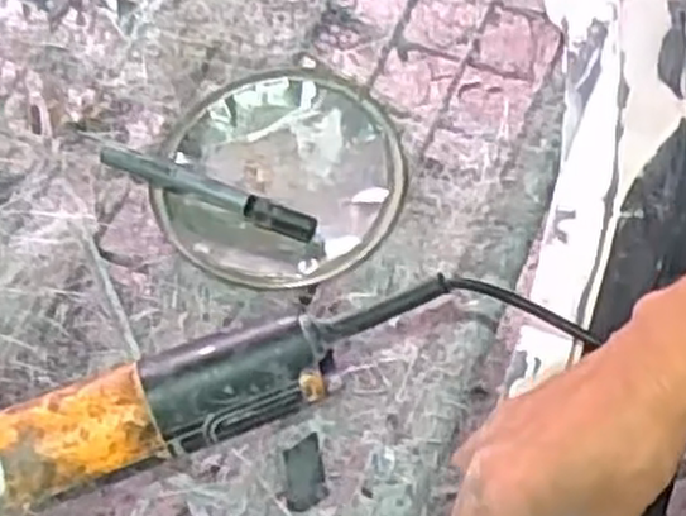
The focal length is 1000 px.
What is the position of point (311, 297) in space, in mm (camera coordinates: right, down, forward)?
(-18, 24, 599)

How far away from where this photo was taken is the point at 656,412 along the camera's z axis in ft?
1.267

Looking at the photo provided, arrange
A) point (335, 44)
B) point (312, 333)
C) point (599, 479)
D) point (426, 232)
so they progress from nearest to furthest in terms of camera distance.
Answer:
point (599, 479) → point (312, 333) → point (426, 232) → point (335, 44)

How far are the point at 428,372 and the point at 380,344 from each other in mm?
33

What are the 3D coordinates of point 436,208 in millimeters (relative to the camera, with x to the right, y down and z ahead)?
(58, -30, 617)

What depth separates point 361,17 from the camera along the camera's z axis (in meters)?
0.708

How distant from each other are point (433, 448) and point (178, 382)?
0.142 metres

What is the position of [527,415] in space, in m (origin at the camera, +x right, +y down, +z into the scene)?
(0.079, 0.067, 0.421)

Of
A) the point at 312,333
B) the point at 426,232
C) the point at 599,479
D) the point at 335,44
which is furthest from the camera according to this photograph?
the point at 335,44

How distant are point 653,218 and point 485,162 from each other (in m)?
0.125

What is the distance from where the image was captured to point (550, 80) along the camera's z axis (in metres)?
0.658

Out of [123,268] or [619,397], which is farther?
[123,268]

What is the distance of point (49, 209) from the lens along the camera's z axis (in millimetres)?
647

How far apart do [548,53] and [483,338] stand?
0.208m

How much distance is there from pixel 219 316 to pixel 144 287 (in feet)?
0.159

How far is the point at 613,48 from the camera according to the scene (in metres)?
0.605

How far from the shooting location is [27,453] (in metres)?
0.502

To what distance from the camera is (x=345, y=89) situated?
65.9cm

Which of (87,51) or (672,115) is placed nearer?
(672,115)

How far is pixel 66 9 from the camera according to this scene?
0.726 metres

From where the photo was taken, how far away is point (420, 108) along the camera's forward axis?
0.658m

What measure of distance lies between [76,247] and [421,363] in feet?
0.743

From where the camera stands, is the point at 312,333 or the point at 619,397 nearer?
the point at 619,397
